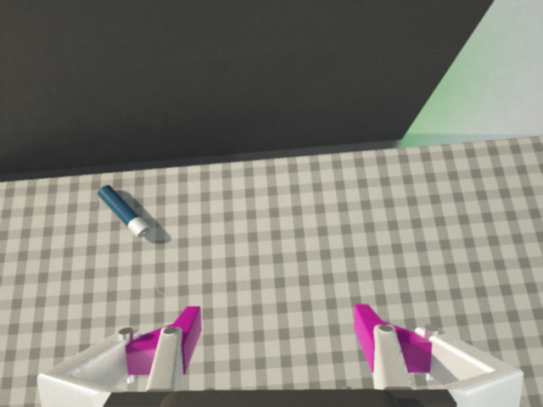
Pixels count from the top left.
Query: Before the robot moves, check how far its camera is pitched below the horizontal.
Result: 73°
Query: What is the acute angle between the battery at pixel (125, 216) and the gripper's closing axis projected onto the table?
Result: 45°
